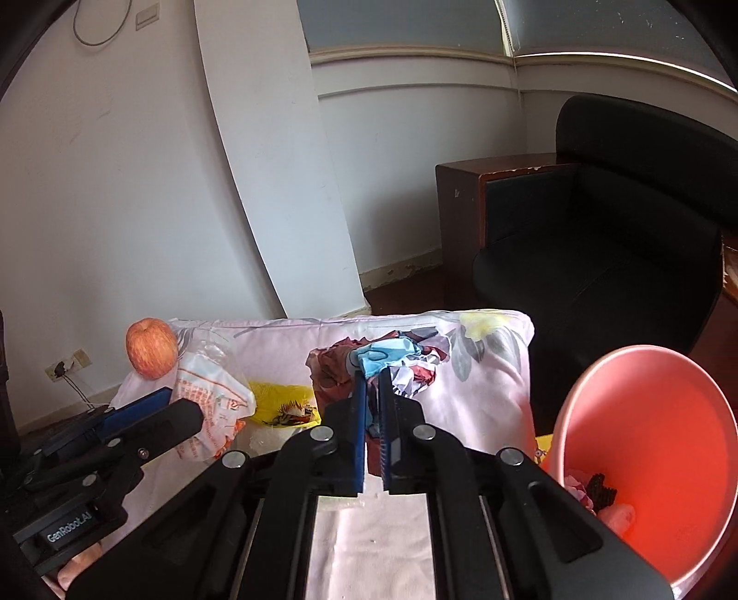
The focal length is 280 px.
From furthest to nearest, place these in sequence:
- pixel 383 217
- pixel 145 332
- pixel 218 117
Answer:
pixel 383 217 > pixel 218 117 > pixel 145 332

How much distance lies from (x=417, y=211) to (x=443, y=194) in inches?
17.35

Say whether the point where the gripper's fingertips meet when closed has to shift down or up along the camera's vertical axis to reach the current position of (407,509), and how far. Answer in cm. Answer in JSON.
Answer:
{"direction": "down", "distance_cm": 10.8}

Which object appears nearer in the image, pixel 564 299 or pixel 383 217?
pixel 564 299

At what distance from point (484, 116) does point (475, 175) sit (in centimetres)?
73.4

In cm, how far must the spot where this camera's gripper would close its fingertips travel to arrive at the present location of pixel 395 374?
1.6

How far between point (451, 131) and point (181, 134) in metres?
1.010

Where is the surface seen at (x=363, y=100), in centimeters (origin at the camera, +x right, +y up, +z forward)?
(-2.5, 72.6, 82.8)

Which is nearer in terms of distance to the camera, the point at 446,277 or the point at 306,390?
the point at 306,390

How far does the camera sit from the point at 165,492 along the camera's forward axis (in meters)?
0.174

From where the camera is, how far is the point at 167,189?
664 mm

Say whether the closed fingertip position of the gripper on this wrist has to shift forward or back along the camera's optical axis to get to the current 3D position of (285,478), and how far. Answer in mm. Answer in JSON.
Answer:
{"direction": "back", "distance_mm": 70}

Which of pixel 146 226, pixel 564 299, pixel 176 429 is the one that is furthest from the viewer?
pixel 146 226

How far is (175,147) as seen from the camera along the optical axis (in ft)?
1.985

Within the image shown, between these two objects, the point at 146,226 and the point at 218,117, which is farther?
the point at 146,226

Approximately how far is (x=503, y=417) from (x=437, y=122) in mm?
1133

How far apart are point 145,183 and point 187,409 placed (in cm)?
90.6

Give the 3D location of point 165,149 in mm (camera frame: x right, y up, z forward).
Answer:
(-617, 465, 595)

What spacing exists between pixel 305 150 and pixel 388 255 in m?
0.642

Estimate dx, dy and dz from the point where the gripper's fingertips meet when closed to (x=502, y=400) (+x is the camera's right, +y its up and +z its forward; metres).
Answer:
(0.107, -0.043, 0.077)

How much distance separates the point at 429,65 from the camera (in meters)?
0.781

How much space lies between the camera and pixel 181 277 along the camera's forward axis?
83.0 centimetres

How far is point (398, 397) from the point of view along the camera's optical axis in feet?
0.330

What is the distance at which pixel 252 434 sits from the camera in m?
0.230

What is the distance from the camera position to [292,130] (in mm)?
631

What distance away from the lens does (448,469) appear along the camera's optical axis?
63mm

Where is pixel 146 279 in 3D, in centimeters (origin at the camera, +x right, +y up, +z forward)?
(-79.3, 8.6, 77.5)
